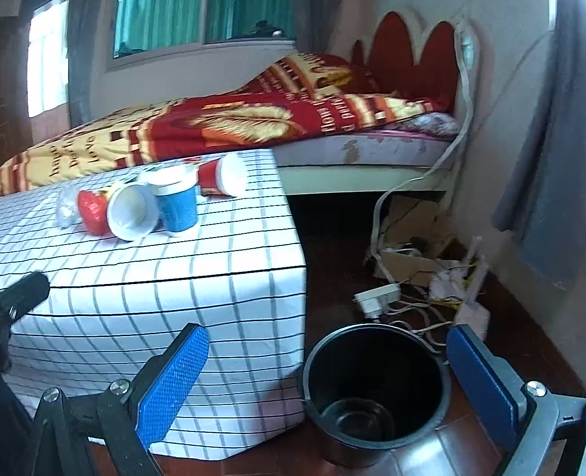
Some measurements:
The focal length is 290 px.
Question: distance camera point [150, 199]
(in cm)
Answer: 39.0

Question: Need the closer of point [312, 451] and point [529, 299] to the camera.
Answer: point [312, 451]

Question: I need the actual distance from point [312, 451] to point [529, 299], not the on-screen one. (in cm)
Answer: 78.1

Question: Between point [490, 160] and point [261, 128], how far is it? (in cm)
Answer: 77.5

